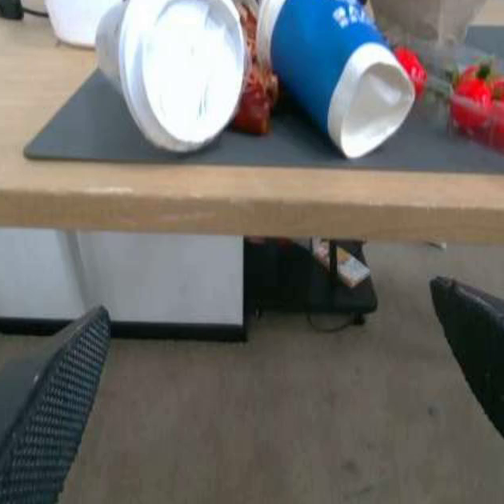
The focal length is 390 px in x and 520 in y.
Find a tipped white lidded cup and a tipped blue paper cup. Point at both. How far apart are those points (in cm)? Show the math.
Tipped white lidded cup: at (175, 59), depth ≈ 23.0 cm
Tipped blue paper cup: at (330, 59), depth ≈ 24.9 cm
Offset across the image ≈ 9.7 cm
Depth offset = 24.9 - 23.0 = 1.9 cm
Distance = sqrt(offset across the image^2 + depth offset^2) = sqrt(9.7^2 + 1.9^2) = 9.9 cm
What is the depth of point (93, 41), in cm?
44.8
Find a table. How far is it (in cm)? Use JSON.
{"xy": [228, 207], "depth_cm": 23.4}
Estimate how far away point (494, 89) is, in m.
0.288
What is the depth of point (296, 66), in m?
0.277
